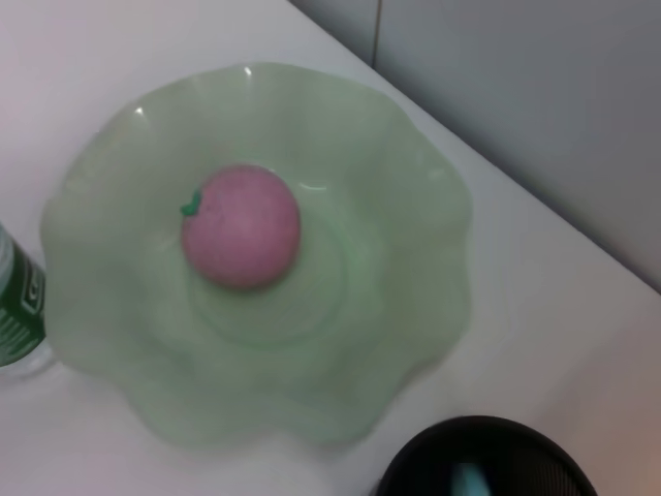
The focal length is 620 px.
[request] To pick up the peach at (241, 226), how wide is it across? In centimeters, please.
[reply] 6.2 cm.
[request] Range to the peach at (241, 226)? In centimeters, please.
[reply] 31.6 cm.
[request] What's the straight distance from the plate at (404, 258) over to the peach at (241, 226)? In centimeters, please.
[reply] 9.3 cm.
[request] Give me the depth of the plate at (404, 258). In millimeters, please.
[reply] 348 mm.
